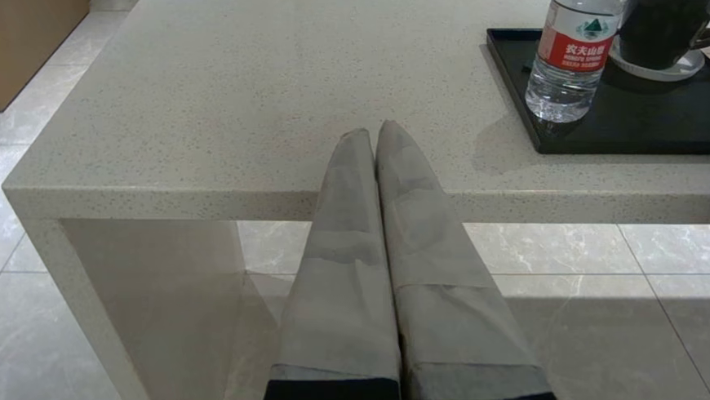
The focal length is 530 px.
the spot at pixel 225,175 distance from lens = 1.6 ft
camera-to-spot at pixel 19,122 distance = 6.6 ft
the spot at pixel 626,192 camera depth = 1.6 ft
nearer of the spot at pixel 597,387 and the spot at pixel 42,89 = the spot at pixel 597,387
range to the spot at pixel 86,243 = 1.8 ft
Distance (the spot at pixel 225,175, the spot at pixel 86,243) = 0.6 ft
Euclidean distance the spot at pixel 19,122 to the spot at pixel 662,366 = 7.4 ft
